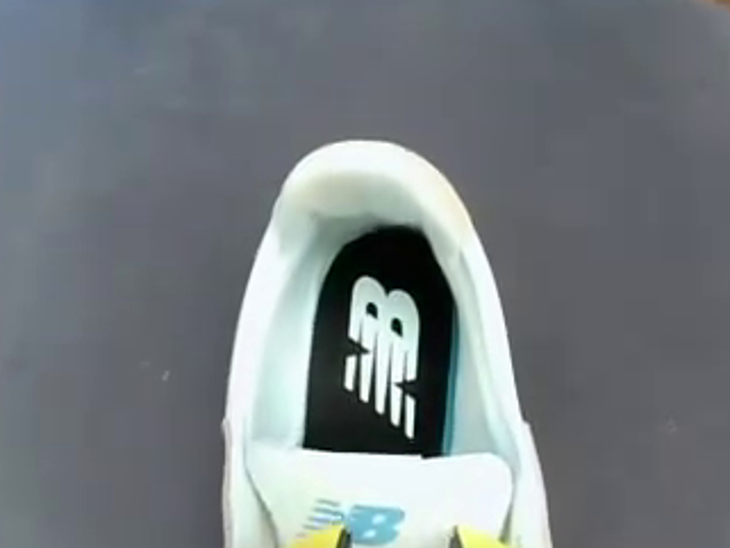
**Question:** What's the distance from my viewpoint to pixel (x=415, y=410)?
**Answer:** 6.8 inches

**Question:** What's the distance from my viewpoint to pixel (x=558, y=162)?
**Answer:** 9.8 inches

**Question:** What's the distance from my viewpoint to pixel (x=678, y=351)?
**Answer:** 8.4 inches

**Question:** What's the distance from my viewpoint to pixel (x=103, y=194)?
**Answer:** 10.4 inches

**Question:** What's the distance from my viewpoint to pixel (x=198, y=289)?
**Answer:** 9.5 inches

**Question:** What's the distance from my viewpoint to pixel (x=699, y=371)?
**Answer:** 8.2 inches

